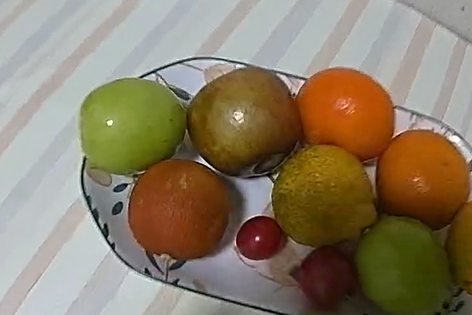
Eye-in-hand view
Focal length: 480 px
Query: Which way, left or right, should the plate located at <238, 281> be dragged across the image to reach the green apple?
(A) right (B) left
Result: B
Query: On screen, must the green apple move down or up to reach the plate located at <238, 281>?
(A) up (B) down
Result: B
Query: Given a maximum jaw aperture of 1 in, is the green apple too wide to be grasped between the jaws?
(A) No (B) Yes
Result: B
